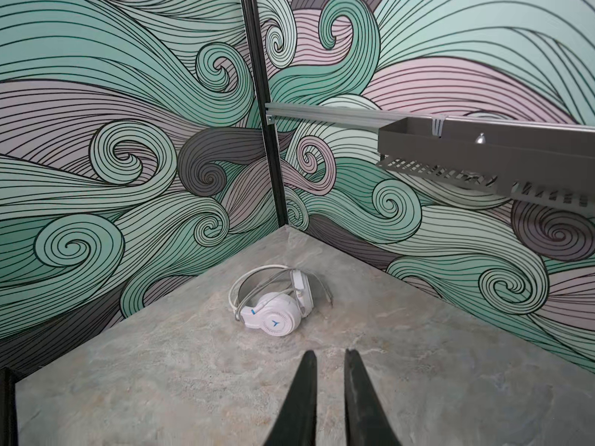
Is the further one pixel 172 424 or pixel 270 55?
pixel 270 55

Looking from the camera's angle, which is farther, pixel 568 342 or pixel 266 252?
pixel 266 252

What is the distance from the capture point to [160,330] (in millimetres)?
637

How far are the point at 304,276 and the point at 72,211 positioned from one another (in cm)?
51.9

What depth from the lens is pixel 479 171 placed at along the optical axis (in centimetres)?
30.6

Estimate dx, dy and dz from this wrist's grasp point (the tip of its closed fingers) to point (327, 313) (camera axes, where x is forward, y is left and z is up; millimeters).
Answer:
(506, -63, -154)

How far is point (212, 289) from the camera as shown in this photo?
28.68 inches

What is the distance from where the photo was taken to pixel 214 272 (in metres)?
0.79

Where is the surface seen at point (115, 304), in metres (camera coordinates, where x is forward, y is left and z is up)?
(0.719, 0.463, -0.195)

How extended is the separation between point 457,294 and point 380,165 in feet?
1.25

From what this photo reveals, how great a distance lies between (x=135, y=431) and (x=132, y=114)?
1.936ft

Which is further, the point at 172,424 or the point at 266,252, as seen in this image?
the point at 266,252

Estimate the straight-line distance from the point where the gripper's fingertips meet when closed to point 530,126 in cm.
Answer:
45.5

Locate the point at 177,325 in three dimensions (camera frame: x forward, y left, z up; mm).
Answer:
(641, 278, -227)

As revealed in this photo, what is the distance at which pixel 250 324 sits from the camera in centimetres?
57.7

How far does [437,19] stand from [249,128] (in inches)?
22.49

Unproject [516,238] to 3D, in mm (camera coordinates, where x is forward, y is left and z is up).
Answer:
(434, -423, -28)

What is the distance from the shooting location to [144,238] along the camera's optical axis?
71.8 cm

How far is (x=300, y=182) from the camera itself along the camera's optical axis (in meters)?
0.86

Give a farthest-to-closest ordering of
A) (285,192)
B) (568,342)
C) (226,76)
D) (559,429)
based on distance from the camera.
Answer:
1. (285,192)
2. (226,76)
3. (568,342)
4. (559,429)

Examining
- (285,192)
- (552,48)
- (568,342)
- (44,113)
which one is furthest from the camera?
(285,192)

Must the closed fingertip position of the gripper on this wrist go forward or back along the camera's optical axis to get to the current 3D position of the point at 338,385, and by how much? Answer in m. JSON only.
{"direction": "back", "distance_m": 0.019}

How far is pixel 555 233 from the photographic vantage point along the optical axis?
1.262ft

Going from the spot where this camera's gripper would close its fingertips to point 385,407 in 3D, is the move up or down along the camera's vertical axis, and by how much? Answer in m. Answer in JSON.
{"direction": "down", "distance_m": 0.247}

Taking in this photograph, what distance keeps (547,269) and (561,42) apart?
13.89 inches

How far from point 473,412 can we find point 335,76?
27.32 inches

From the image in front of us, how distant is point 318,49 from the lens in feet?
1.99
